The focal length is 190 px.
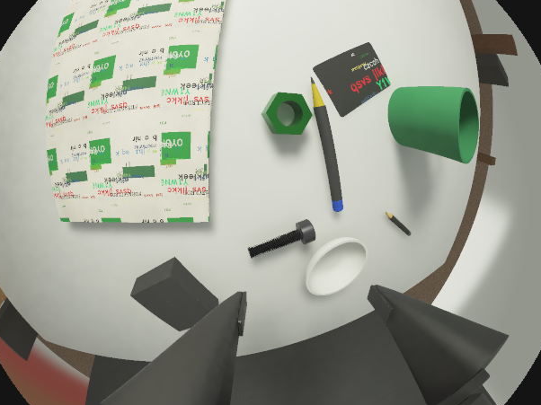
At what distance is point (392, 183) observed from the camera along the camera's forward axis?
0.678ft

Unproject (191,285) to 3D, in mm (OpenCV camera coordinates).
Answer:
(-78, 82, 168)

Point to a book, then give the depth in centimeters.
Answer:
(133, 106), 10.3 centimeters

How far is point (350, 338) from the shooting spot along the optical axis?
478mm

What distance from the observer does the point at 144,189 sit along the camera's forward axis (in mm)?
128

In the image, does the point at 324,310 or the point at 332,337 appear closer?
the point at 324,310

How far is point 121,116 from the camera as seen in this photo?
10.2 cm

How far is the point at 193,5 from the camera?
0.082 metres

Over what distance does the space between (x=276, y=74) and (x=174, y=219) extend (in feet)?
0.476

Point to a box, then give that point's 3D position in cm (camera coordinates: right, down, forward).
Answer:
(173, 294), at (-9.2, 8.8, 15.3)

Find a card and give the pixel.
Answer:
(352, 77)

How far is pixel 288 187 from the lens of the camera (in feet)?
0.566

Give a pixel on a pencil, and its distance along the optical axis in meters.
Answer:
(397, 223), 0.227 meters

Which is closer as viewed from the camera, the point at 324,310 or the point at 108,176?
the point at 108,176

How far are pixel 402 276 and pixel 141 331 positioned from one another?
0.490 metres

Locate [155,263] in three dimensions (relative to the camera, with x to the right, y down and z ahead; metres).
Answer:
(-0.118, 0.062, 0.167)

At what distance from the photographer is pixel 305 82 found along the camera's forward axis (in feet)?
0.458

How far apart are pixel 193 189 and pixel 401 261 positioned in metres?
0.356

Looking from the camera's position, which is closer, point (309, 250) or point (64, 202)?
point (64, 202)

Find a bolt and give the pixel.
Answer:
(296, 235)

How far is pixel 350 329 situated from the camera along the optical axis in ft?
1.680

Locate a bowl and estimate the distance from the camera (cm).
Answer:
(335, 266), 22.7 cm
